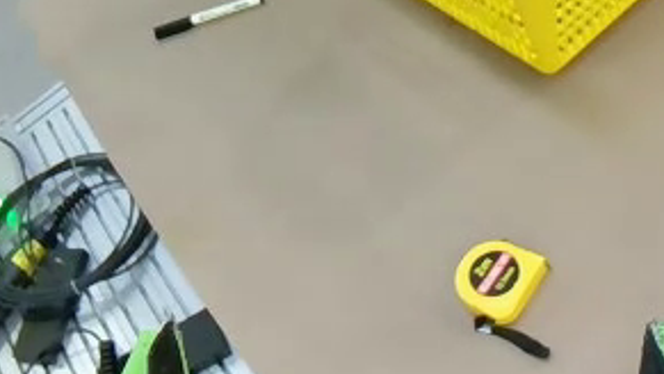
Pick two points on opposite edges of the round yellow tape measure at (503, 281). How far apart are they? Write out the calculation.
Actual size ≈ 7.3 cm
Opposite edges: (503, 242), (503, 338)
Apparent size = 338 - 242 = 96 px
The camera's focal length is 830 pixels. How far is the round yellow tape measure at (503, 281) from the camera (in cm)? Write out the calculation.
Distance = focal length × actual size / apparent size = 830 × 7.3 / 96 = 63.1 cm
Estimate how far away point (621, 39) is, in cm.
74.4
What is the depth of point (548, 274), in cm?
61.6
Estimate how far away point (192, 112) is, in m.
0.845
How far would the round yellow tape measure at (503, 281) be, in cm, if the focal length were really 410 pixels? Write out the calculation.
Distance = focal length × actual size / apparent size = 410 × 7.3 / 96 = 31.2 cm
